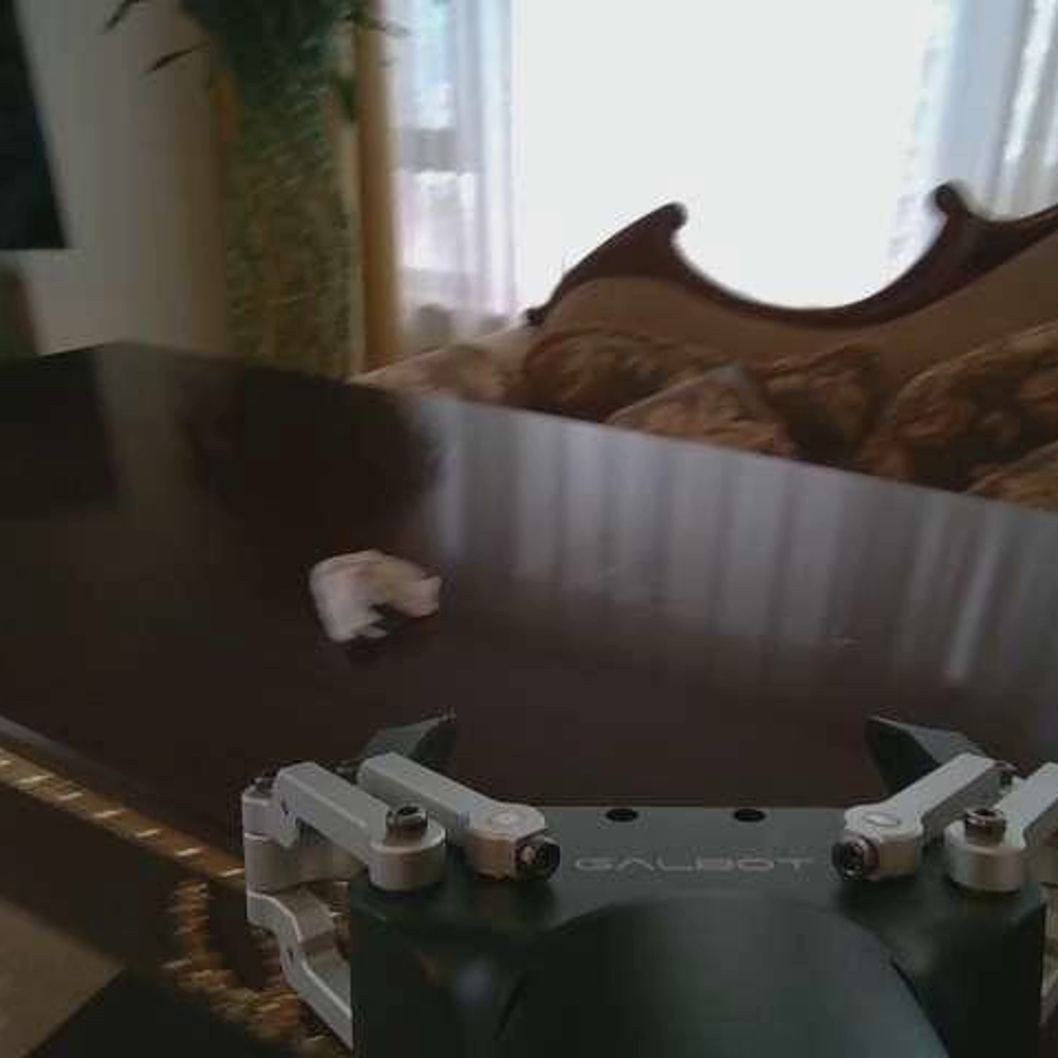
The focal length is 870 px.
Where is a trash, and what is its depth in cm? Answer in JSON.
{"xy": [371, 591], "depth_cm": 39.8}
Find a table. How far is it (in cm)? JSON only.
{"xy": [854, 598], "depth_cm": 45.1}
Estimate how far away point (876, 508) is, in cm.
56.2
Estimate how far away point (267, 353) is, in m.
2.138
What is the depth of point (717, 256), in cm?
234.9
